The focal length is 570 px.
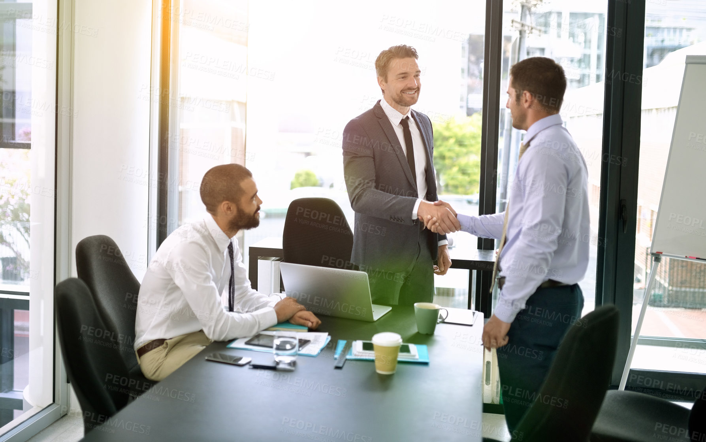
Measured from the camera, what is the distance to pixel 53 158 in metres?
2.76

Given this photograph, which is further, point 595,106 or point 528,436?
point 595,106

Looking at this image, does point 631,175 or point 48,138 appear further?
point 631,175

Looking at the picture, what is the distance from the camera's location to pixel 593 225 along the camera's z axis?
354cm

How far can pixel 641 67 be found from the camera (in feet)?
11.1

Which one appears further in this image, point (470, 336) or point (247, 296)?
point (247, 296)

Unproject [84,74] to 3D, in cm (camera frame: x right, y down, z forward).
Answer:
(-135, -73, 286)

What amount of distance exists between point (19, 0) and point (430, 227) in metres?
2.05

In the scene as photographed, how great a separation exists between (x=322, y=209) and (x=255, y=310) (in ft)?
2.92

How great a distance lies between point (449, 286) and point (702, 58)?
190cm

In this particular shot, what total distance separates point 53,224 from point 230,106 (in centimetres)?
145

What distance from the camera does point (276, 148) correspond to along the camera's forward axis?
3.85m

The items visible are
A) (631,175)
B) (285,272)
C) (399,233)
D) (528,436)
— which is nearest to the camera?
(528,436)

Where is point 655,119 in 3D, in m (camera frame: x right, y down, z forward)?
(1.80, -0.60, 3.40)

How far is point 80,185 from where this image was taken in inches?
113

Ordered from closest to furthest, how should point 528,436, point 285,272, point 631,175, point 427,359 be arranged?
point 528,436 < point 427,359 < point 285,272 < point 631,175

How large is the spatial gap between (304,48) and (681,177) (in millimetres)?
2367

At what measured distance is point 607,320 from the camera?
47.9 inches

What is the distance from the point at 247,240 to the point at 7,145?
171 centimetres

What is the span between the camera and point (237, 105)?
382cm

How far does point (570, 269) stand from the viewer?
1876 mm

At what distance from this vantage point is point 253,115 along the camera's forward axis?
3.85 meters

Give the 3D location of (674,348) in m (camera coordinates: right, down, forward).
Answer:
(1.99, 0.79, 3.53)
